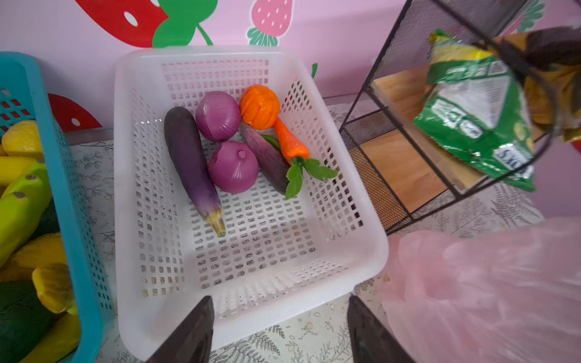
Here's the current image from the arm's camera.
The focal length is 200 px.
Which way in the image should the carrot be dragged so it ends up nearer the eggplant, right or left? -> left
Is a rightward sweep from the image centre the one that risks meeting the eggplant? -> no
